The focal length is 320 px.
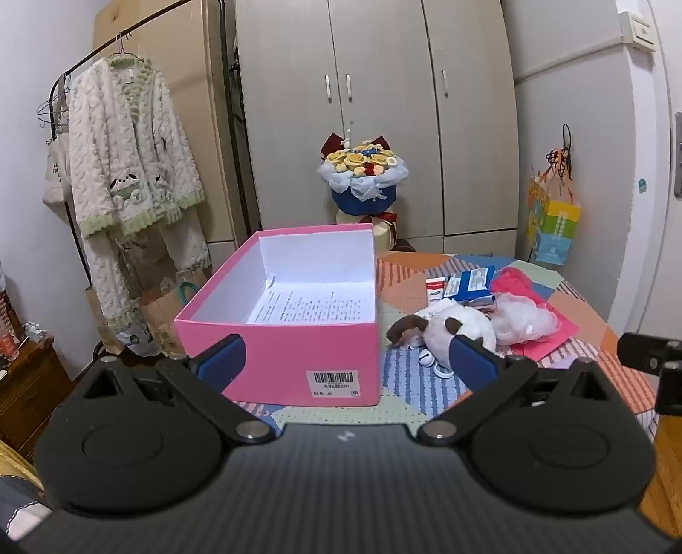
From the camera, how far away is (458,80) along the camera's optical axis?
1007 millimetres

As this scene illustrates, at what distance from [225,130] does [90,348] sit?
1.322 meters

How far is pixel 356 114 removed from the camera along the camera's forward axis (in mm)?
1065

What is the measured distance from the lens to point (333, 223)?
1.222 metres

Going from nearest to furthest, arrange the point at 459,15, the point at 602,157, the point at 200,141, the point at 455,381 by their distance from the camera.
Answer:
1. the point at 455,381
2. the point at 602,157
3. the point at 459,15
4. the point at 200,141

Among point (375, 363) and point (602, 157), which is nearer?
point (375, 363)

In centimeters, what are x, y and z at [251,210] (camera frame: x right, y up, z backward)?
(-39.0, 22.0, -129.0)

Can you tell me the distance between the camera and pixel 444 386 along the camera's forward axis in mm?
327

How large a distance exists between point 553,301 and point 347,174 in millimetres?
636

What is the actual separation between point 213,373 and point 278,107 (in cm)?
114.1

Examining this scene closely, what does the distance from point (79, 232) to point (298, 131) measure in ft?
3.851

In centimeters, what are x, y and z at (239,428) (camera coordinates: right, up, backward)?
(-2.2, -3.5, -5.9)

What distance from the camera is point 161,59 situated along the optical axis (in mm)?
1020

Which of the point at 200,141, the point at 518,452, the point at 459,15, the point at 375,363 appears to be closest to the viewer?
the point at 518,452

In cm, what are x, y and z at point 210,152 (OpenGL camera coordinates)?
(-56.4, 46.7, -120.4)

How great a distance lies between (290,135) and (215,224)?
21.19 inches

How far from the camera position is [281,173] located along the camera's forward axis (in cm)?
114.4

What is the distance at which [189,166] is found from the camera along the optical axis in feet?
3.651

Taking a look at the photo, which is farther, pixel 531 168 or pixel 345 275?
pixel 531 168

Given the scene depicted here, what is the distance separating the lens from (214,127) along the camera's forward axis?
3.816 feet

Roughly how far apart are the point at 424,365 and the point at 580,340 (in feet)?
0.781

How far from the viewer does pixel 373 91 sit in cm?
103.1

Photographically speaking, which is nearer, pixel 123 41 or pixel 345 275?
pixel 345 275
